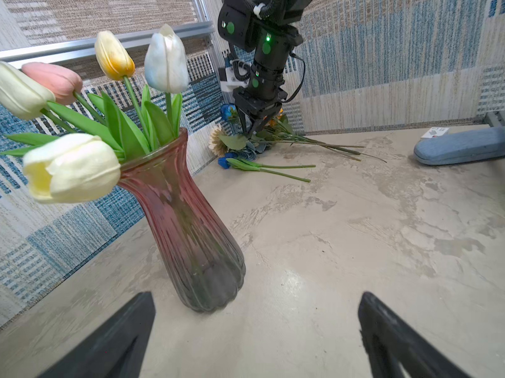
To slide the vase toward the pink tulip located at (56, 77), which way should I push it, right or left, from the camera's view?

left

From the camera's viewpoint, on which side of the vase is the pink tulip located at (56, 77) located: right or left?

left

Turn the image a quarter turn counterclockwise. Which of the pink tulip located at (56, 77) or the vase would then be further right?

the vase

